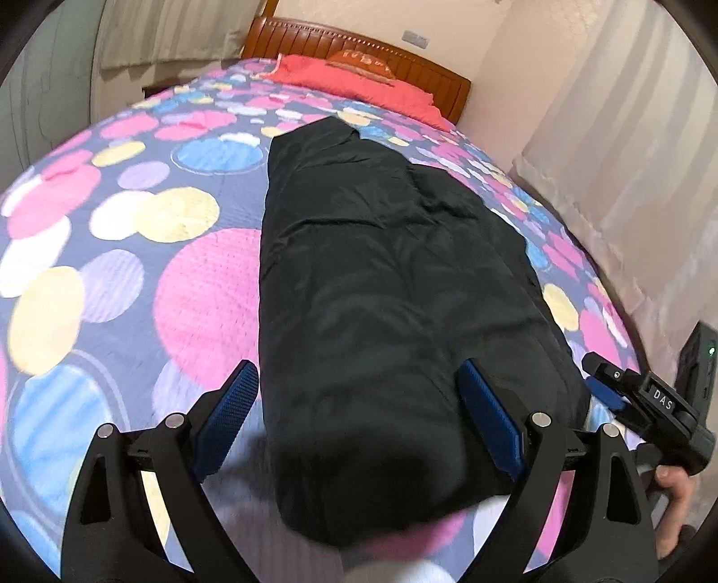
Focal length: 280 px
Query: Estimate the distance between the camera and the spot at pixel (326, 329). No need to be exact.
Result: Looking through the camera, the spot at pixel (326, 329) is about 5 inches away.
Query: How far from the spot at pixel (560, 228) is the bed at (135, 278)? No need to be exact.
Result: The bed at (135, 278) and the spot at pixel (560, 228) are 41 inches apart.
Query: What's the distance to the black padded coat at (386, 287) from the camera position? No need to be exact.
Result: The black padded coat at (386, 287) appears at a camera distance of 5 inches.
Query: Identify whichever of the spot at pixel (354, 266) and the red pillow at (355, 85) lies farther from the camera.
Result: Comparing the red pillow at (355, 85) and the spot at pixel (354, 266), the more distant object is the red pillow at (355, 85).
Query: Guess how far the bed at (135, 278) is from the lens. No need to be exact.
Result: Judging by eye, the bed at (135, 278) is 7 inches from the camera.
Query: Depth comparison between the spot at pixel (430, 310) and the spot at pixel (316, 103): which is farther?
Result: Checking the spot at pixel (430, 310) against the spot at pixel (316, 103), the farther from the camera turns out to be the spot at pixel (316, 103).
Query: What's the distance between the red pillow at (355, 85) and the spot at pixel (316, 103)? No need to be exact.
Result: The distance of the red pillow at (355, 85) from the spot at pixel (316, 103) is about 17 inches.
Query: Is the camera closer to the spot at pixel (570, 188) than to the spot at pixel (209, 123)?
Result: No.
